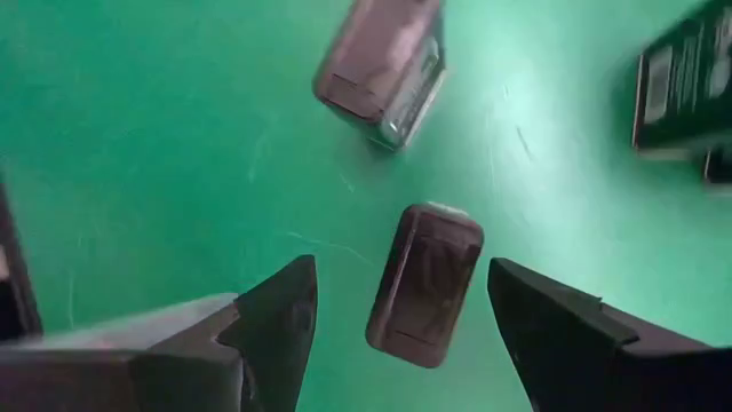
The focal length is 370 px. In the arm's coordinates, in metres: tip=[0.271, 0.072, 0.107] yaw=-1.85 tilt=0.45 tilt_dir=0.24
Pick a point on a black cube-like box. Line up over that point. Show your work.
Black cube-like box: pixel (426, 280)
Where the gripper would land: (417, 262)
Error right in the picture: about 0.004 m
Error up in the picture: about -0.007 m
Picture right, in the arm's axes = (cos(yaw), sin(yaw)) = (cos(-1.85), sin(-1.85)) = (-0.276, -0.961)
Picture up, in the arm's axes = (-sin(yaw), cos(yaw)) = (0.961, -0.276)
Move = error right * picture right + error up * picture up = 0.004 * (-0.276, -0.961) + (-0.007) * (0.961, -0.276) = (-0.008, -0.002) m
New position = tip + move = (0.271, 0.072) + (-0.008, -0.002) = (0.263, 0.070) m
Length of the move = sqrt((-0.008)^2 + (-0.002)^2) = 0.008 m
Lined up before the move (within 0.02 m)? 0.008 < 0.02, so yes
